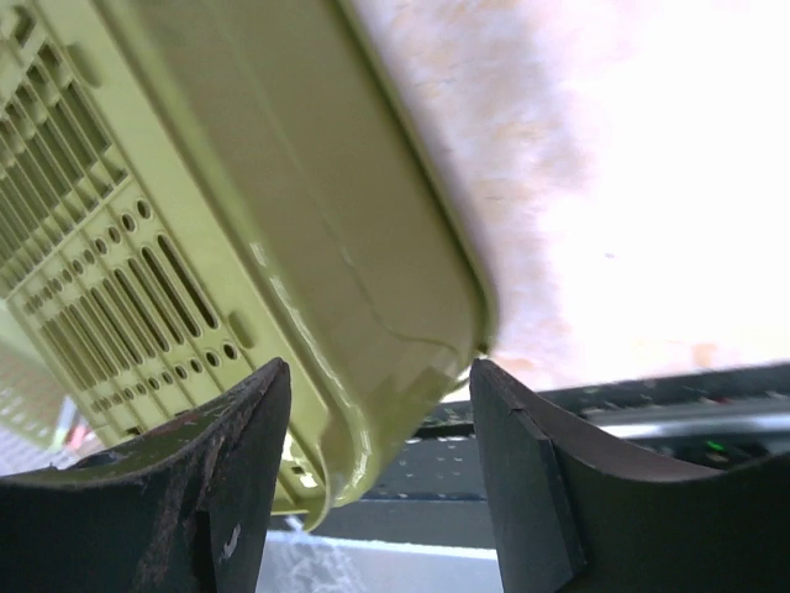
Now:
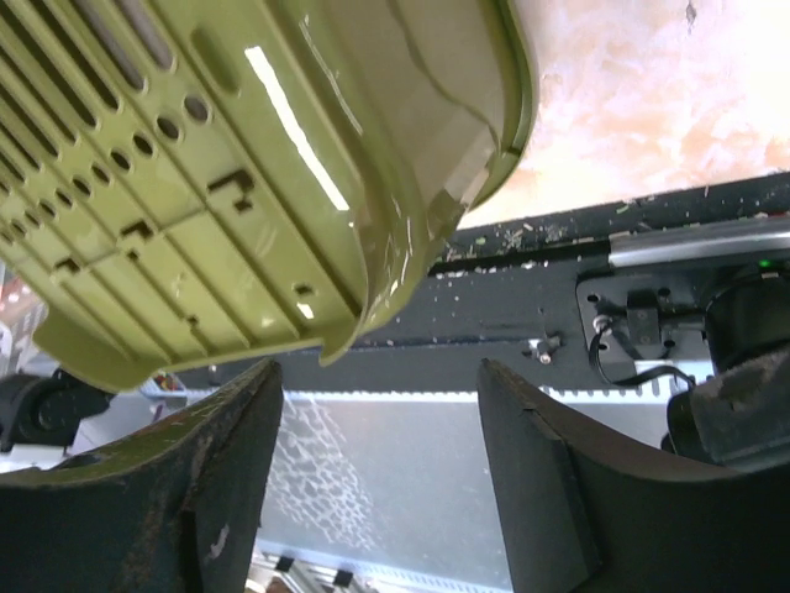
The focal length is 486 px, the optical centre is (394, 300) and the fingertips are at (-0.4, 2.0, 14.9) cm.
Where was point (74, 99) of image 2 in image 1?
[157, 334]
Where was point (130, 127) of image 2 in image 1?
[189, 355]
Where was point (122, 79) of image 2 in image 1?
[187, 329]
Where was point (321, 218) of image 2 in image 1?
[303, 426]
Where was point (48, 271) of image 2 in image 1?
[120, 434]
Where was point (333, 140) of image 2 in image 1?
[308, 381]
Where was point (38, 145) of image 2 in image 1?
[130, 356]
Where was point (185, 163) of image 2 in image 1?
[220, 380]
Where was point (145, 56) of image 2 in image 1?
[202, 319]
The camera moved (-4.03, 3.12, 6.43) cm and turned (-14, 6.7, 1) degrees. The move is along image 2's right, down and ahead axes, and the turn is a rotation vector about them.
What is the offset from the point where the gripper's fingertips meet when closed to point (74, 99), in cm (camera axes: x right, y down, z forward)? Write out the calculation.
Same point in image 1: (157, 334)
Lens distortion: small
Corrected for the turn = (157, 334) rotated by (14, -6.7, -1) degrees = (78, 217)
Disparity in y = 217 - 99 = 118 px
Pixels from centre = 217 - 300 = -83 px
Depth = (focal length · move down - pixels from centre · move ahead) / disparity = (486 · 3.12 - (-83) · 6.43) / 118 = (1516.32 - (-533.69)) / 118 = 2050.01 / 118 = 17.4 cm
Right of the camera ≈ -11.7 cm
Down from the camera ≈ -7.3 cm
From the fingertips = (right, down, depth) - fingertips = (-11.7, -7.3, 17.4) - (-0.4, 2.0, 14.9) = (-11.3, -9.3, 2.5) cm
Between the fingers? no
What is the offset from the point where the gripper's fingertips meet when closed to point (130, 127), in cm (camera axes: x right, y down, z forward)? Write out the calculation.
Same point in image 1: (189, 355)
Lens distortion: small
Corrected for the turn = (189, 355) rotated by (14, -6.7, -1) degrees = (118, 240)
Disparity in y = 240 - 127 = 113 px
Pixels from centre = 240 - 300 = -60 px
Depth = (focal length · move down - pixels from centre · move ahead) / disparity = (486 · 3.12 - (-60) · 6.43) / 113 = (1516.32 - (-385.8)) / 113 = 1902.12 / 113 = 16.8 cm
Right of the camera = (x - centre x) · depth / focal length = (130 - 394) · 16.8 / 486 = -9.1 cm
Down from the camera = (y - centre y) · depth / focal length = (127 - 300) · 16.8 / 486 = -6.0 cm
From the fingertips = (right, down, depth) - fingertips = (-9.1, -6.0, 16.8) - (-0.4, 2.0, 14.9) = (-8.7, -8.0, 1.9) cm
Between the fingers? no
